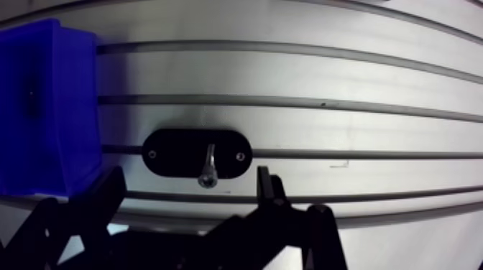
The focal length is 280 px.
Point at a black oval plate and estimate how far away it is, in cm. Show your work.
Pixel: (175, 147)
Endpoints: (142, 152), (251, 155)
Size in pixels = √((251 - 142)² + (155 - 152)²) = 109 px
Real size ≈ 10.3 cm
Distance from the camera = focal length × real size / size in pixels = 280 × 10.3 / 109 = 26.5 cm
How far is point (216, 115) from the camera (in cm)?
25.2
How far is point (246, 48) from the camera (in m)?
0.240
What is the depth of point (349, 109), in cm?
25.4
